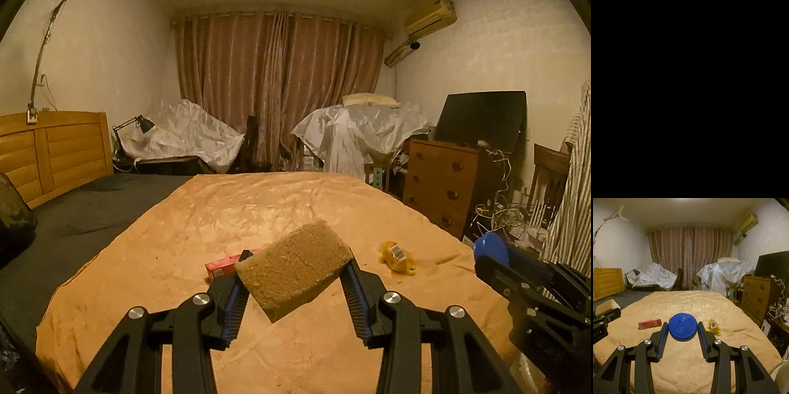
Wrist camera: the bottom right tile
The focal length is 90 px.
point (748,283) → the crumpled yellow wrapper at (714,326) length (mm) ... 1438
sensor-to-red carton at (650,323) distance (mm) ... 448
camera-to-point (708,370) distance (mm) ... 217
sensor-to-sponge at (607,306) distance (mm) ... 110
